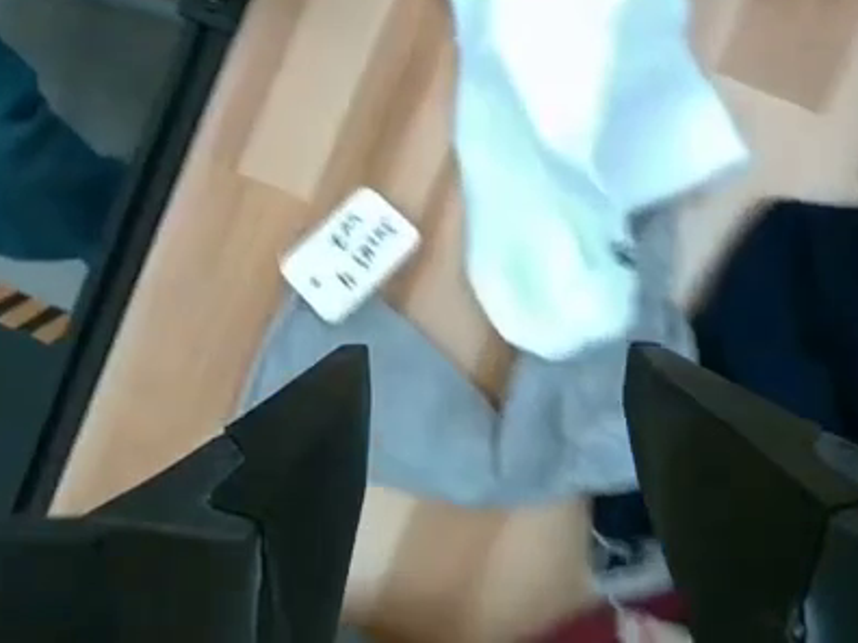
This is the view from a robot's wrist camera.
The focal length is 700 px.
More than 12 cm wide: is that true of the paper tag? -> nope
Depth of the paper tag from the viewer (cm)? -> about 27.6 cm
